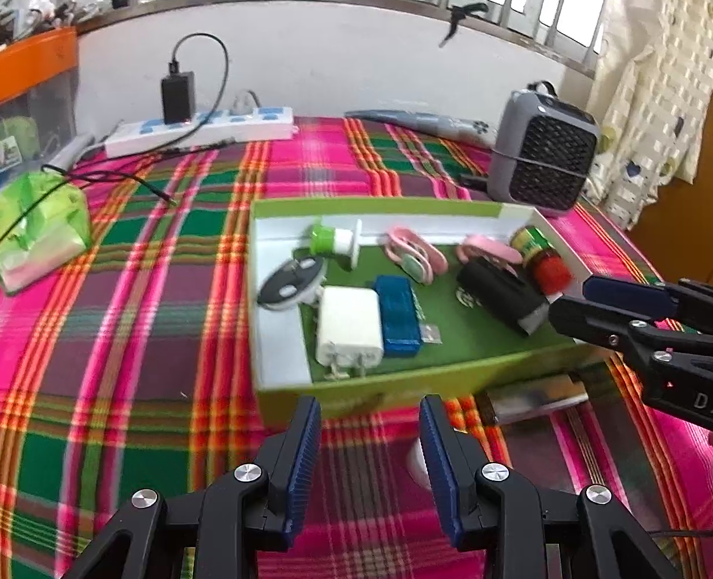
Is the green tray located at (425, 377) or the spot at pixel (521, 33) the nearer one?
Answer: the green tray located at (425, 377)
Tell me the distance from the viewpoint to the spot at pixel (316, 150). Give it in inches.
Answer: 15.3 inches
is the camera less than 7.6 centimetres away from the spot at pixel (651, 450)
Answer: no
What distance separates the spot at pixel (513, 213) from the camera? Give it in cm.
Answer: 28.1 centimetres
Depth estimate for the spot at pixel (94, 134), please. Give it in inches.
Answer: 18.5 inches
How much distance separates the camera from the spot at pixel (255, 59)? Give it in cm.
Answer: 49.1 centimetres
